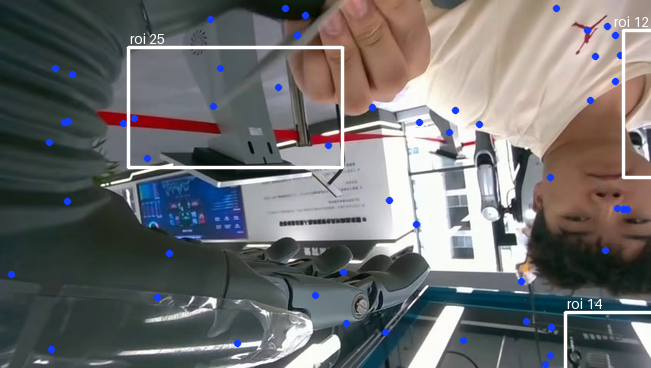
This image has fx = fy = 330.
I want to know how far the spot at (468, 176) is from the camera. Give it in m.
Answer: 5.96 metres
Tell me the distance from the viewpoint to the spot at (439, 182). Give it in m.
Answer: 6.21 metres
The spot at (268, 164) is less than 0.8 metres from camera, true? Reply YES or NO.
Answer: NO
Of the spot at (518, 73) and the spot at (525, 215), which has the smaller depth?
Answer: The spot at (518, 73)
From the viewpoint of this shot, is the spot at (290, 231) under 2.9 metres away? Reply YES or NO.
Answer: NO
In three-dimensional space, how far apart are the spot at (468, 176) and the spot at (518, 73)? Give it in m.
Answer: 5.86 metres
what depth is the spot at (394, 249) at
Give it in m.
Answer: 5.51 metres
